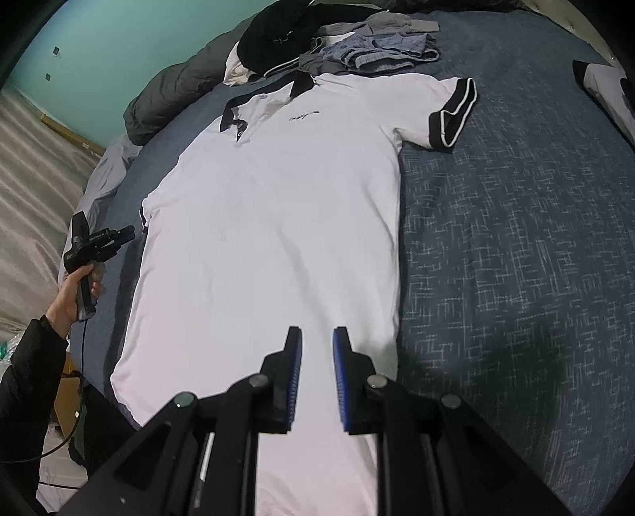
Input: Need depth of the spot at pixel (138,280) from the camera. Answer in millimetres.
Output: It's roughly 409 millimetres from the lens.
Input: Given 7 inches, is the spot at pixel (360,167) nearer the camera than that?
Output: No
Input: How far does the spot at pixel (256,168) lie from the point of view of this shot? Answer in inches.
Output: Looks like 13.2 inches.
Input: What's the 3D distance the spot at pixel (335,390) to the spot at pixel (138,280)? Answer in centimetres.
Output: Roughly 45.8 centimetres.
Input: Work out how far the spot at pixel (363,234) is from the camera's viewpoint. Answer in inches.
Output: Roughly 8.4 inches from the viewpoint.
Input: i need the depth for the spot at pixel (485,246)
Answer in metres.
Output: It's about 0.168 metres away.
